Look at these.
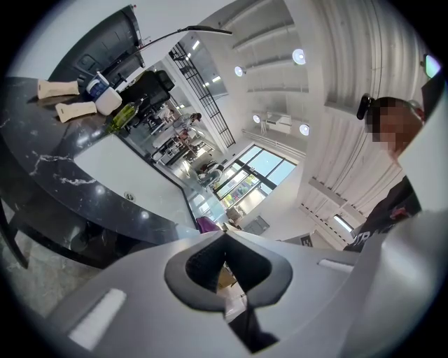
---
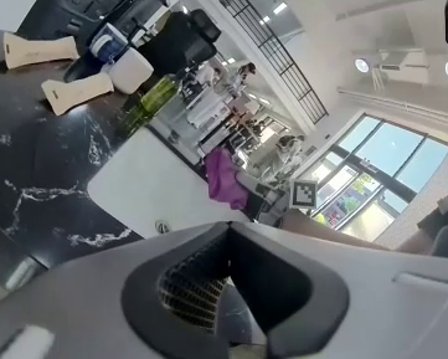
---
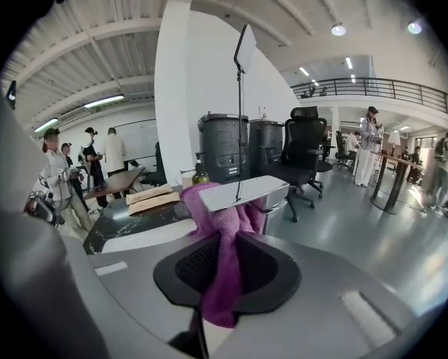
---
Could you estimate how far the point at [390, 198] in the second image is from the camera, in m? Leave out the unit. 3.52
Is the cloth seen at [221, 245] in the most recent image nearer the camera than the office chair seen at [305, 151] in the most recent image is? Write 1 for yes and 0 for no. 1
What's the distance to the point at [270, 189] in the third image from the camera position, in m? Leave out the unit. 0.11
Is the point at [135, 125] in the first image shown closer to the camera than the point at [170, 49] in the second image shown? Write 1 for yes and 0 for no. 1
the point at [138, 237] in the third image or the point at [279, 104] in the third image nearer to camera point at [138, 237] in the third image
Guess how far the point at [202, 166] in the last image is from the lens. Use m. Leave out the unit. 0.33
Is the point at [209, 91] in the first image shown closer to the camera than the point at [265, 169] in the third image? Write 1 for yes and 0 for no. 0
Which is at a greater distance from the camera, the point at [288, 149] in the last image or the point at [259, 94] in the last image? point at [259, 94] in the last image
